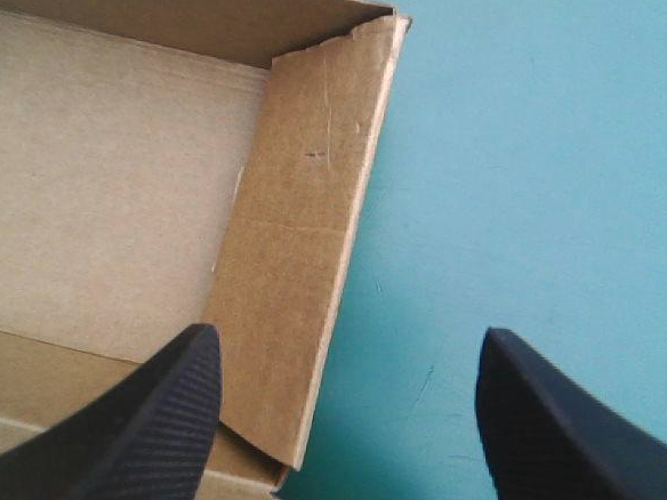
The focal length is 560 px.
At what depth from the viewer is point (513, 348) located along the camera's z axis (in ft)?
0.355

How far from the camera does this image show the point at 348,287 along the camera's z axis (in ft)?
1.025

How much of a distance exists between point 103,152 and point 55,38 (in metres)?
0.070

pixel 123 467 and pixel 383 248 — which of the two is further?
pixel 383 248

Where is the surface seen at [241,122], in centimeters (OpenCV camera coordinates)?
(-5.1, -7.0, 30.8)

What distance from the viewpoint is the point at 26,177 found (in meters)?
0.309

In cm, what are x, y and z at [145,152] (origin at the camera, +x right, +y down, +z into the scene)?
(-10.3, -5.4, 30.9)

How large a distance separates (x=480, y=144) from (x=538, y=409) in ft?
0.802

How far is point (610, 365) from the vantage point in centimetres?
30.5

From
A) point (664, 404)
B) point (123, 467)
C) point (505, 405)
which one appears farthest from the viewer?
point (664, 404)

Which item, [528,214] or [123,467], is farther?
[528,214]

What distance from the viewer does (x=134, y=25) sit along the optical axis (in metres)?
0.289

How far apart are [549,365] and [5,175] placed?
0.305 metres

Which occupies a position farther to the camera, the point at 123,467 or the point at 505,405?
the point at 505,405

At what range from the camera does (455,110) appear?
0.316 m

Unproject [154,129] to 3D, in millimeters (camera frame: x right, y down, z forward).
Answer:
(-98, -66, 309)

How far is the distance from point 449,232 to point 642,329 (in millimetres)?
114

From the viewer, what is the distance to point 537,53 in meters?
0.315

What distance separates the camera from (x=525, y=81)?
315mm

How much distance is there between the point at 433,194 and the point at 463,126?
0.043 meters

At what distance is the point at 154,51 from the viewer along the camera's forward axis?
0.311m

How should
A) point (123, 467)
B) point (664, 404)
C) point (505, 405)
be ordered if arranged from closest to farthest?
point (123, 467), point (505, 405), point (664, 404)

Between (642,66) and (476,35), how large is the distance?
9.4 cm
